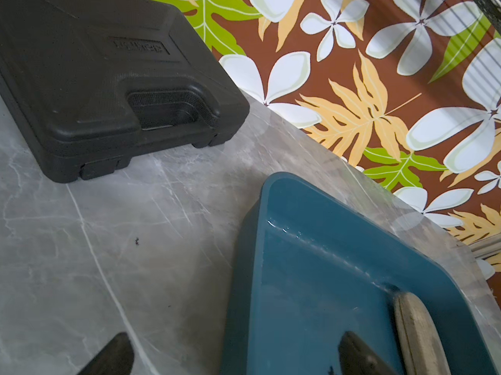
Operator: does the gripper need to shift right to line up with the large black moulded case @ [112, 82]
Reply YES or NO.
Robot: NO
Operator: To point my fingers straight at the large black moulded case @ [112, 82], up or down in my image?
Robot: up
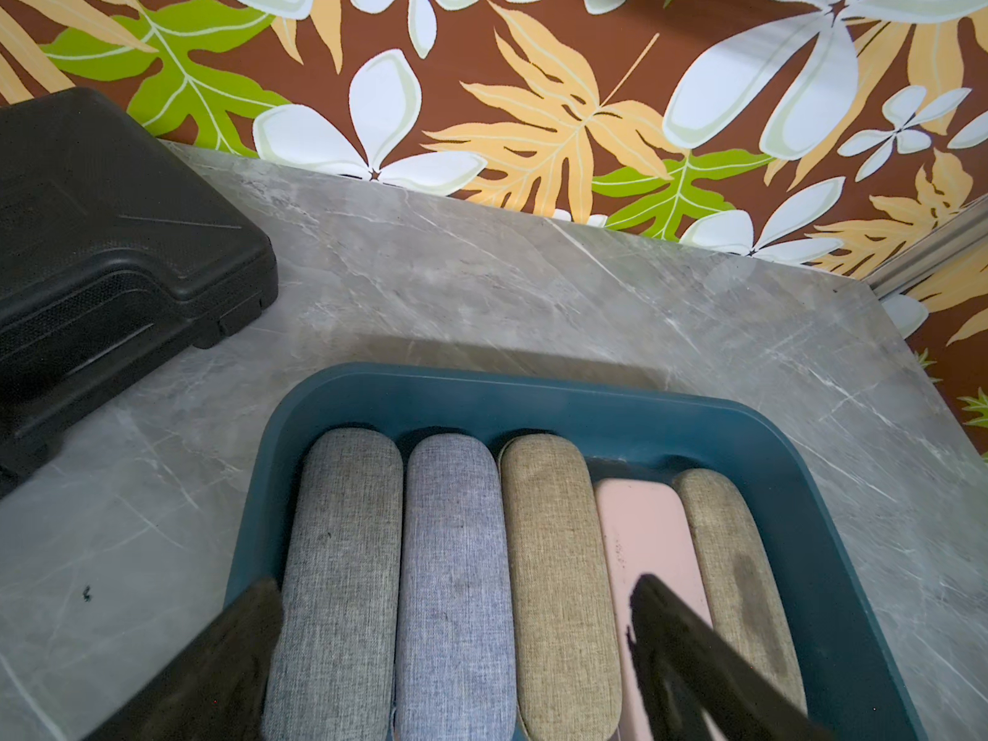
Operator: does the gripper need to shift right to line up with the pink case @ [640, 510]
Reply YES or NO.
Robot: YES
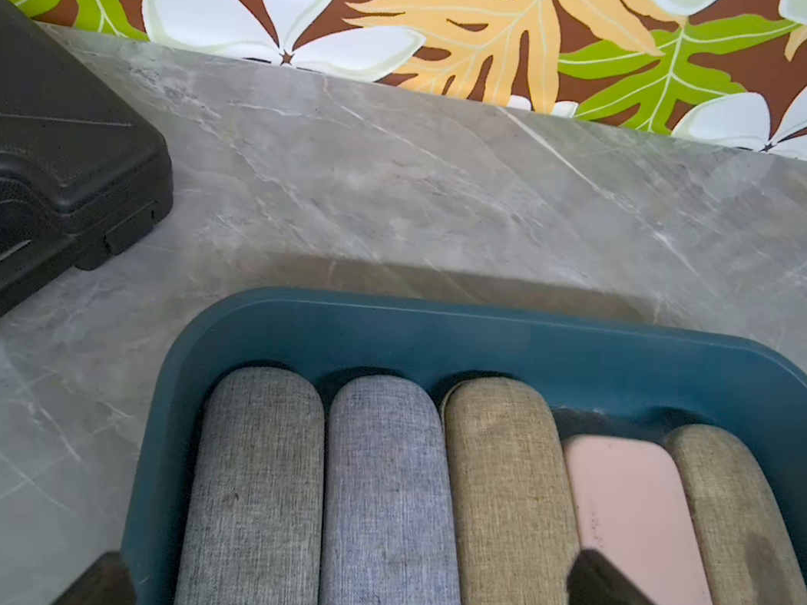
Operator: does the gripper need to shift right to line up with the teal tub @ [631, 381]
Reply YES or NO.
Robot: YES
